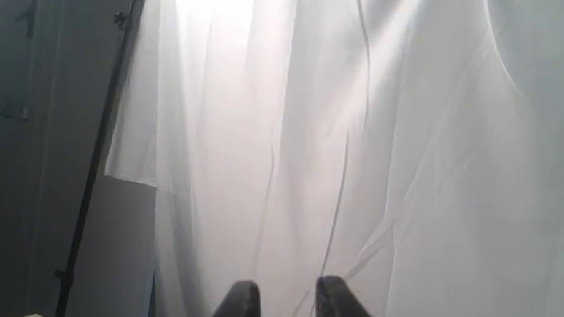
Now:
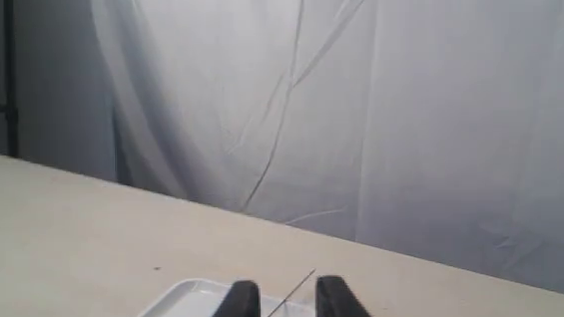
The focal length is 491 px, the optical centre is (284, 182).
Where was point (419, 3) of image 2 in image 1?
[437, 258]
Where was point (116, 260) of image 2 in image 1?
out of view
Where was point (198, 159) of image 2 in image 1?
out of view
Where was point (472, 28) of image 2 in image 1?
[481, 288]
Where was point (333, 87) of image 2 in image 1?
hidden
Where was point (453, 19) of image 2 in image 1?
[465, 277]
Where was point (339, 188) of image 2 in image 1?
out of view
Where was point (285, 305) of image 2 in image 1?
out of view
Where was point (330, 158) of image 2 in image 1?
out of view
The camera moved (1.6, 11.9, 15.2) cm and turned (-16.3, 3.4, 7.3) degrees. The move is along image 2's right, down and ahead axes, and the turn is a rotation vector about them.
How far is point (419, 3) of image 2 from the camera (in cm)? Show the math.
In image 1: (437, 258)
Lens distortion: small
Without the rotation = (437, 258) rotated by (16.3, -3.4, -7.3) degrees = (405, 100)
Shift in y = 100 − 3 = 97 px
Pixels from centre = 100 − 182 = -82 px
Depth = (focal length × move down − pixels from centre × move ahead) ÷ shift = (491 × 11.9 − (-82) × 15.2) ÷ 97 = (5842.9 − (-1246.4)) ÷ 97 = 7089.3 ÷ 97 = 73.1 cm
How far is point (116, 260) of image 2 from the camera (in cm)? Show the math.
In image 1: out of view, so can't triangulate
Estimated depth ≈ 66.0 cm
